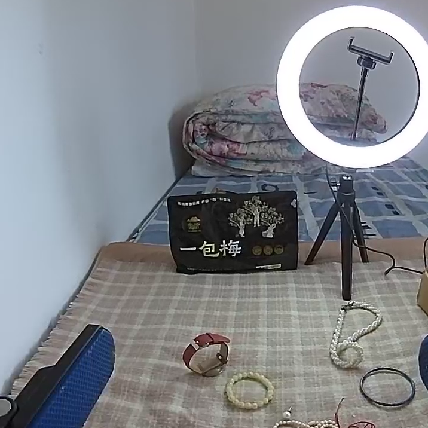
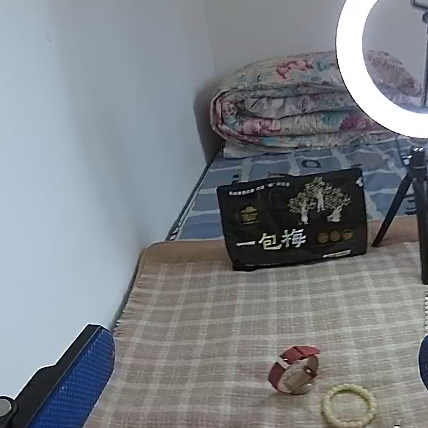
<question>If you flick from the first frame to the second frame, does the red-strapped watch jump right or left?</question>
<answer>Right</answer>
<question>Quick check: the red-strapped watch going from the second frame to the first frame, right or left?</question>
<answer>Left</answer>
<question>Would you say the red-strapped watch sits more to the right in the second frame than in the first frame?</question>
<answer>Yes</answer>
